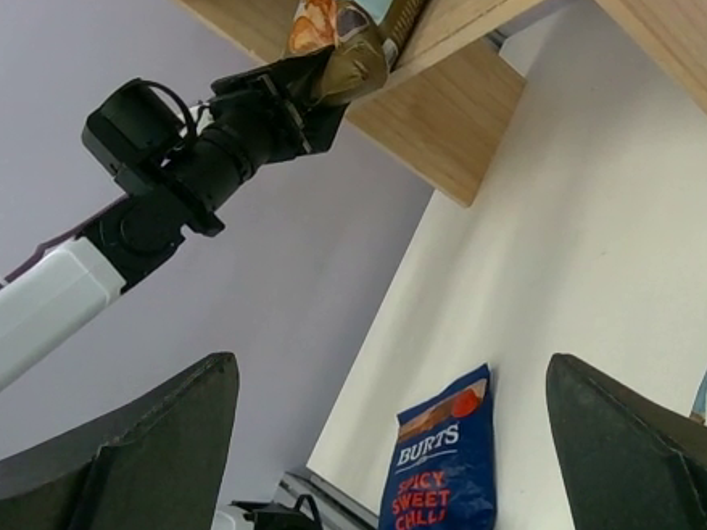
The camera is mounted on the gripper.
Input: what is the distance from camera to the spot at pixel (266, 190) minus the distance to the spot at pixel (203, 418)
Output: ~73cm
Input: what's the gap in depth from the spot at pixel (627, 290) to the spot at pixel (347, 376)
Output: ~40cm
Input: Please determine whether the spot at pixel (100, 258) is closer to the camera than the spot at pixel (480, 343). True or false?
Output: true
